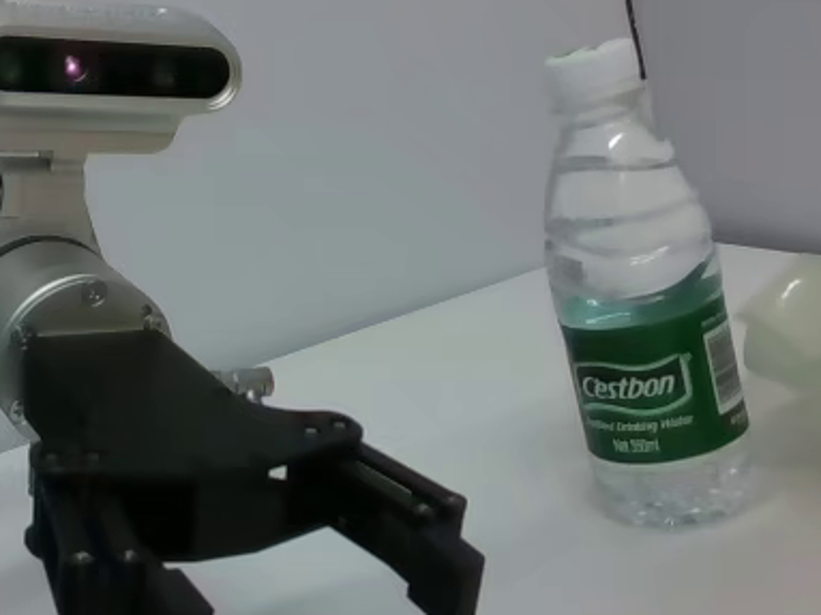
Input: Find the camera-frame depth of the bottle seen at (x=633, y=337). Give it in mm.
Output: 464 millimetres
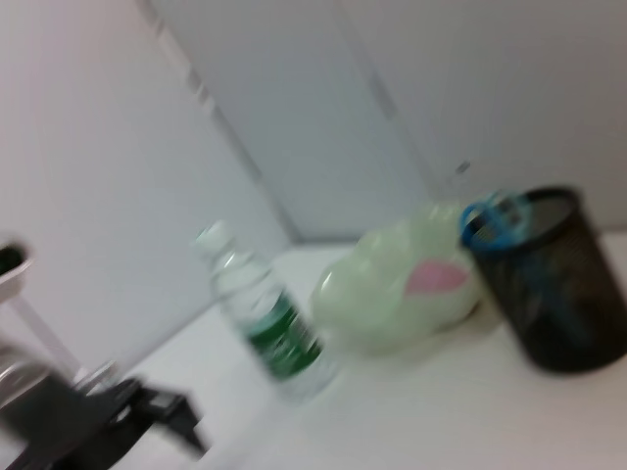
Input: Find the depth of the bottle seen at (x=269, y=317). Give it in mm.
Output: 512 millimetres
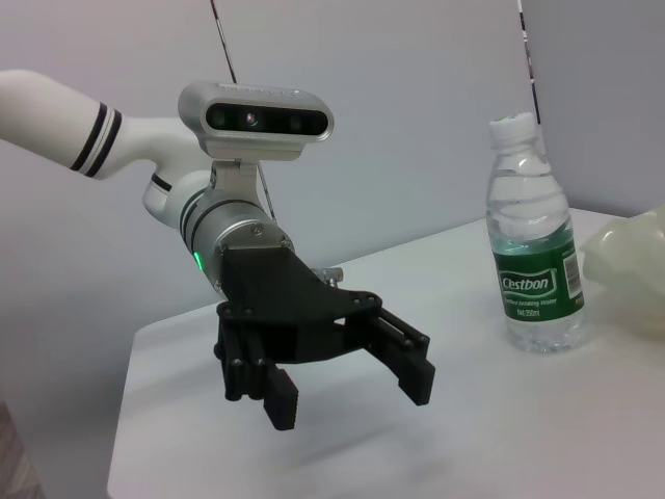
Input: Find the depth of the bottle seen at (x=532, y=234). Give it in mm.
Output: 451 millimetres
